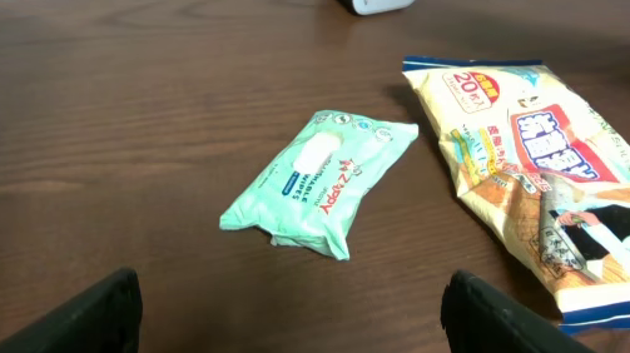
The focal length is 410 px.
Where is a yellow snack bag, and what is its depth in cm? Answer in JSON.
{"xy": [578, 204], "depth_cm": 21.5}
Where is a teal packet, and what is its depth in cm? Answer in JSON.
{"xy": [299, 202], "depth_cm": 24.4}
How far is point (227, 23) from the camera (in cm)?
45.4
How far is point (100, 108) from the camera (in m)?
0.35
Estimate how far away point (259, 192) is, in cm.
25.9
